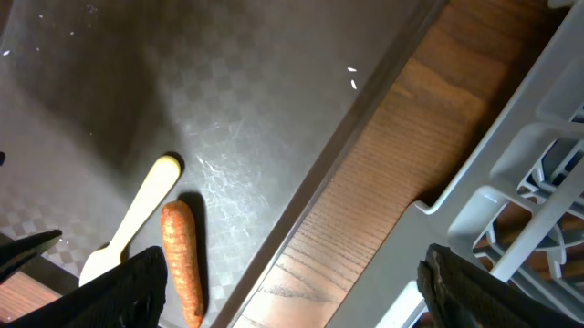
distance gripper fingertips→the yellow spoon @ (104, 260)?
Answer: approx 244mm
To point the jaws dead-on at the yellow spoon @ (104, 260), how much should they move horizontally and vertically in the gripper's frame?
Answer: Move the gripper 168mm to the left and 119mm down.
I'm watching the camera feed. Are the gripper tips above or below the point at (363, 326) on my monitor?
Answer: In the camera image, the gripper tips are above the point at (363, 326).
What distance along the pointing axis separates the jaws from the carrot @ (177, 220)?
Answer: About 118mm, forward only.
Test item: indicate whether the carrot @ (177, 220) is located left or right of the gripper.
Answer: Left for the carrot @ (177, 220).
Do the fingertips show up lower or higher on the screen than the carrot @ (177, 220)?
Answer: The fingertips are lower in the photo.
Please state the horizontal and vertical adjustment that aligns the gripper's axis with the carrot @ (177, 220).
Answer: The sideways and vertical offset from the gripper's axis to the carrot @ (177, 220) is 88mm to the left and 65mm down.
